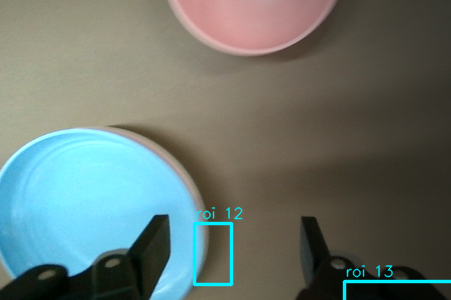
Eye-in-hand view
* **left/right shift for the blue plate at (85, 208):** Left: 6.4 inches
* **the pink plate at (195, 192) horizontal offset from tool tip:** Left: 1.8 inches
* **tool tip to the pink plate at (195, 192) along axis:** 5.0 inches
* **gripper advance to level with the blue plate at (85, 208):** 6.2 inches
